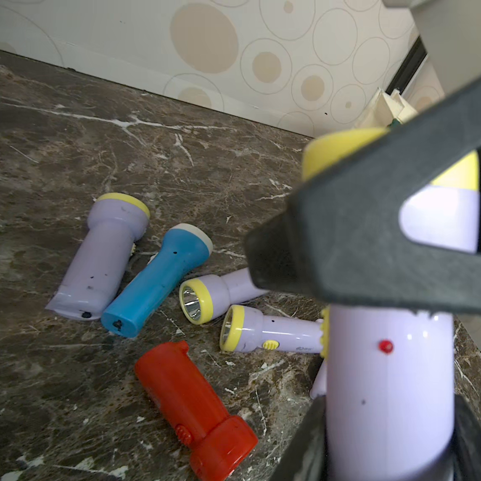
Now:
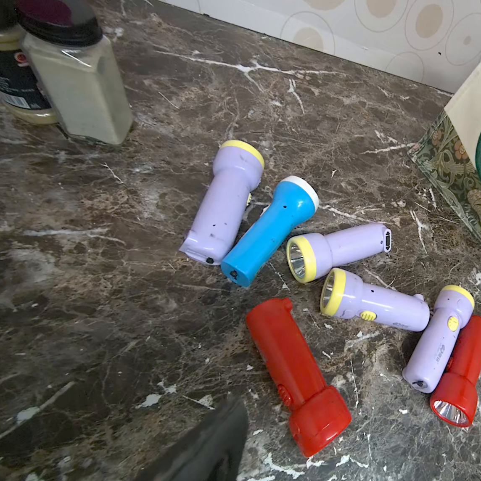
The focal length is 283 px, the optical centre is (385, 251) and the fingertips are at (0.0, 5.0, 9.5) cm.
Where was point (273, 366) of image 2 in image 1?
[169, 409]
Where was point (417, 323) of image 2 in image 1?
[320, 344]
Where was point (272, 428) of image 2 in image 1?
[171, 475]
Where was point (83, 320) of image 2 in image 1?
out of view
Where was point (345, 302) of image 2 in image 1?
[245, 335]
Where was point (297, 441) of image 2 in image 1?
[199, 478]
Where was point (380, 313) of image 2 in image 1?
[282, 341]
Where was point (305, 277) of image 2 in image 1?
[201, 318]
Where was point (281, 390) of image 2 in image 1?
[180, 430]
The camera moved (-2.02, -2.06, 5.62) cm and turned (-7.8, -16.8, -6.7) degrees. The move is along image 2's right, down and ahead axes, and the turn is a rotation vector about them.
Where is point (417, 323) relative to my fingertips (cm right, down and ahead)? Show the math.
In image 1: (320, 344)
Lens distortion: small, but non-square pixels can throw off triangulation
Depth by eye ≈ 31.5 cm
Right of the camera ≈ 3.5 cm
Down from the camera ≈ 7.5 cm
Offset = (right, down, depth) - fingertips = (3.5, 7.5, 31.5) - (0.0, 5.0, 9.5) = (3.5, 2.5, 22.0) cm
Between the fingers? no
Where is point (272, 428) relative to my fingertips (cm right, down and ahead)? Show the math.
In image 1: (171, 475)
Lens distortion: small
Corrected for the turn = (171, 475) rotated by (7.8, 16.8, 6.7) degrees = (275, 375)
Parallax in y = 375 - 428 = -53 px
Pixels from centre = 375 - 251 = 124 px
Depth = (focal length · move down - pixels from centre · move ahead) / parallax = (283 · (-2.06) - 124 · 5.62) / (-53) = (-582.98 - 696.88) / (-53) = -1279.86 / (-53) = 24.1 cm
Right of the camera ≈ -9.7 cm
Down from the camera ≈ 14.0 cm
Offset = (right, down, depth) - fingertips = (-9.7, 14.0, 24.1) - (0.0, 5.0, 9.5) = (-9.7, 9.0, 14.6) cm
Between the fingers? no
